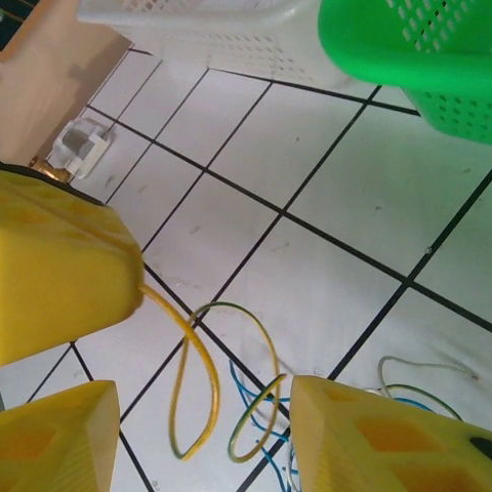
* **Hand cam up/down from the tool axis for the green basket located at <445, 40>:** up
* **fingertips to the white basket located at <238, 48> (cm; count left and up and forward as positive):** (-3.1, 7.3, 27.8)
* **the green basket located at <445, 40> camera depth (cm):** 25.1
